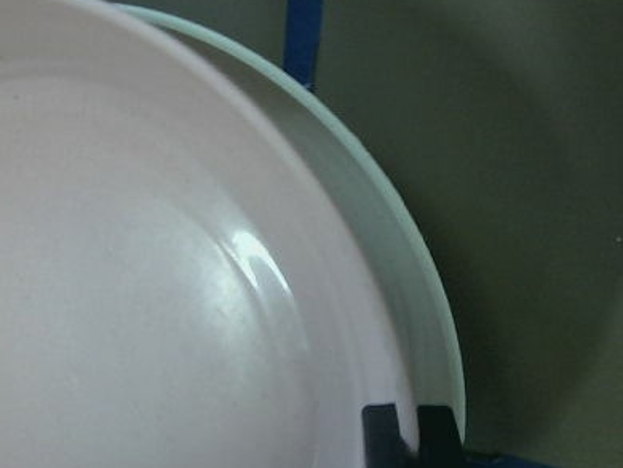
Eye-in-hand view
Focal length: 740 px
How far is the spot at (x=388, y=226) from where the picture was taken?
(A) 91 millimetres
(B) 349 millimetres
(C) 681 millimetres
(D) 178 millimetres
(D) 178 millimetres
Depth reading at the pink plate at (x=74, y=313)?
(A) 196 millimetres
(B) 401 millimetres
(A) 196 millimetres
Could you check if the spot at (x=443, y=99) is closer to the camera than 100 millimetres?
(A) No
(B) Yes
(A) No
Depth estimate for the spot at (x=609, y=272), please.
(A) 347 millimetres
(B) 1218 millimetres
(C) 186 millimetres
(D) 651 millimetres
(C) 186 millimetres
